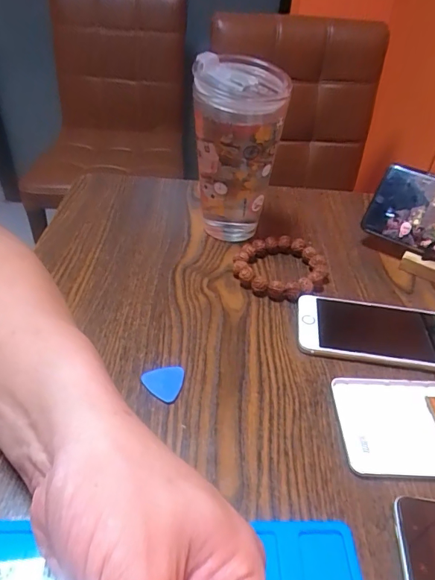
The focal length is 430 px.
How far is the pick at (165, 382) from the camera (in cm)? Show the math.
Opposite edges: (140, 379), (184, 379)
Actual size ≈ 3.1 cm
Size in the image = 184 - 140 = 44 px
Depth = focal length * actual size / size in the image = 430 * 3.1 / 44 = 30.3 cm
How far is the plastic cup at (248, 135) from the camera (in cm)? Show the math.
Opposite edges: (241, 55), (241, 242)
Actual size ≈ 17.9 cm
Size in the image = 242 - 55 = 187 px
Depth = focal length * actual size / size in the image = 430 * 17.9 / 187 = 41.2 cm
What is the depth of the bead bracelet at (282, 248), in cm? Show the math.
Opposite edges: (232, 268), (327, 268)
Actual size ≈ 9.0 cm
Size in the image = 327 - 232 = 95 px
Depth = focal length * actual size / size in the image = 430 * 9.0 / 95 = 40.7 cm
